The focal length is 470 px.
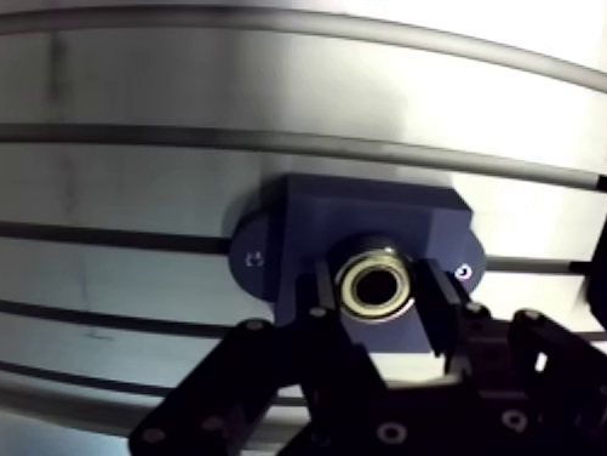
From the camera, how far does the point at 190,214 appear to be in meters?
0.20

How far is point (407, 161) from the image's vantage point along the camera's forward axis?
19.8 cm

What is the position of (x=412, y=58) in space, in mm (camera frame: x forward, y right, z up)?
(174, 44, 67)

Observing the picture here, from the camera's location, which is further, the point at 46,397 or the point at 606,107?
the point at 46,397

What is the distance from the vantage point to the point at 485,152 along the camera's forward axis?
19.2 centimetres

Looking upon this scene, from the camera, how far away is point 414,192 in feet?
0.61

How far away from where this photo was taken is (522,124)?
0.19 meters

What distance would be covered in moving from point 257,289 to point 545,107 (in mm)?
154

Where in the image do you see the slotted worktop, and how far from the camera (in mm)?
(147,170), 190 mm

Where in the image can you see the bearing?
(374, 285)

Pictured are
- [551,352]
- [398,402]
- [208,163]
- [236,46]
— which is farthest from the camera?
[208,163]

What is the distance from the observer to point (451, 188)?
19.6cm

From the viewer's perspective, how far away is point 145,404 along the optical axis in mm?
254

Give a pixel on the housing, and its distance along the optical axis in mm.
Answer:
(316, 224), 178 mm

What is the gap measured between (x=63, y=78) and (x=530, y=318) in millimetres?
196

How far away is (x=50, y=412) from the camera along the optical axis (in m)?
0.25

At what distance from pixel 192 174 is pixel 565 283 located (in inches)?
7.98

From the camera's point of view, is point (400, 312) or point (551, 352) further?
point (400, 312)

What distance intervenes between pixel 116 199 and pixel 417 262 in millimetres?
132

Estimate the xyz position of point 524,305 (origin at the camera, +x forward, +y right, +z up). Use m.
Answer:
(0.233, 0.121, -0.042)
